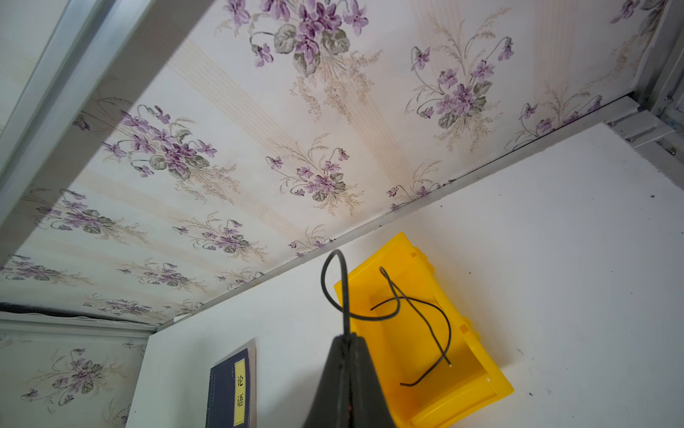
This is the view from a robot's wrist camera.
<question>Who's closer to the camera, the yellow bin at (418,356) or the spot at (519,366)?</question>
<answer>The spot at (519,366) is closer.</answer>
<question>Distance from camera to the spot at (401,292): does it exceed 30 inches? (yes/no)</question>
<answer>No</answer>
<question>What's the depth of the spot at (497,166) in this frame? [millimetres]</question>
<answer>Estimated at 368 millimetres.</answer>
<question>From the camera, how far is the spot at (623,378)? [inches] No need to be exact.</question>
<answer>Somewhere near 9 inches.</answer>
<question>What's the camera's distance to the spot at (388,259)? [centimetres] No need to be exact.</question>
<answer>33 centimetres or so.</answer>
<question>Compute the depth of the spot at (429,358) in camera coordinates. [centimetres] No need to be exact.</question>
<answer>Looks like 30 centimetres.</answer>
